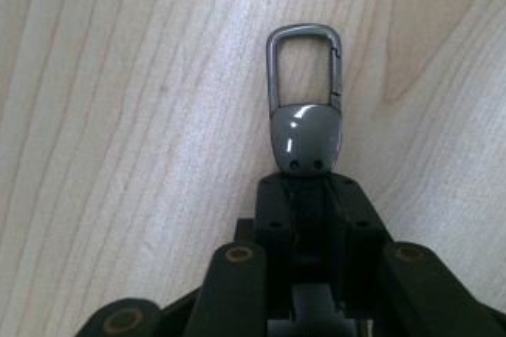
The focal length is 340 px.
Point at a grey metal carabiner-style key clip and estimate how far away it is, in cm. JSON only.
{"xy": [305, 124], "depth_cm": 8.2}
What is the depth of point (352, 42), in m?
0.098
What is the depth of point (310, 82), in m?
0.100
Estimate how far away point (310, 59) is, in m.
0.099
